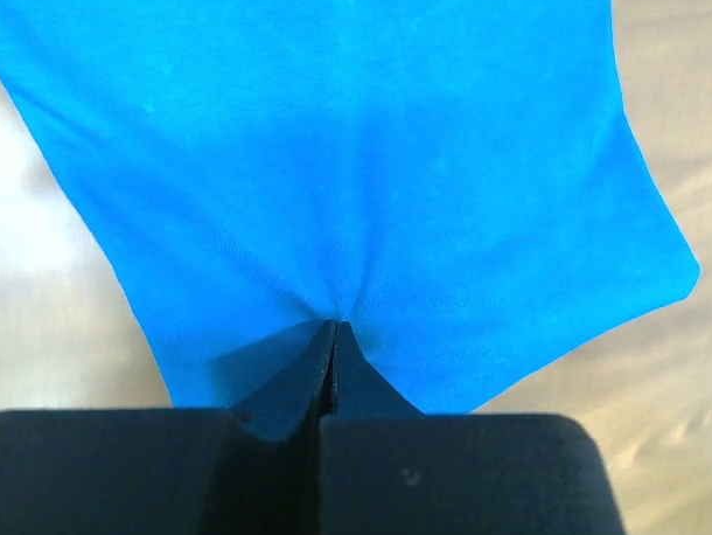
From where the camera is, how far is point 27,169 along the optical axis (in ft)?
0.392

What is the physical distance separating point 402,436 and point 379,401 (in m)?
0.051

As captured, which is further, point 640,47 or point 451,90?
point 640,47

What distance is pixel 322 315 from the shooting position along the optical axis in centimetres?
14.8

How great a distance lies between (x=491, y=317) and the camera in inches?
6.81

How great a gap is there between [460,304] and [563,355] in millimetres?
62

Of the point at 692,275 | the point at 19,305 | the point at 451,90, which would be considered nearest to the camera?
the point at 19,305

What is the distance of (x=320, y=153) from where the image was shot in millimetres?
141

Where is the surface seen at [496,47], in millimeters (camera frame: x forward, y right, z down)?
(154, 47, -74)

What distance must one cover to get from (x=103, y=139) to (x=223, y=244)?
42mm

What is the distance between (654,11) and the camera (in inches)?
7.27

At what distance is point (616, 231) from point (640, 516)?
15.5 centimetres

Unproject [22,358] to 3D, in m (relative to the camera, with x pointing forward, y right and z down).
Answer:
(0.126, -0.093, 0.025)

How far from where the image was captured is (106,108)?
0.401ft

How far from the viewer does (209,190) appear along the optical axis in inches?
5.20

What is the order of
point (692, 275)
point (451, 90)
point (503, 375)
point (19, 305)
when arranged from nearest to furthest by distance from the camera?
point (19, 305), point (451, 90), point (503, 375), point (692, 275)

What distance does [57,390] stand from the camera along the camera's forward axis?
13.0 centimetres

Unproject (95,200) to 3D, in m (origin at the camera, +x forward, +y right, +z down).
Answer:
(0.124, -0.071, -0.018)

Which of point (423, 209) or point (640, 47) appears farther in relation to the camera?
point (640, 47)

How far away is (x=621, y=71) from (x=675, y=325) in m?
0.122

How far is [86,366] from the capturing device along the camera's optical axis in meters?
0.132

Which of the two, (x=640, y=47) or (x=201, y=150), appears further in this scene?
(x=640, y=47)

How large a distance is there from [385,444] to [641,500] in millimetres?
268
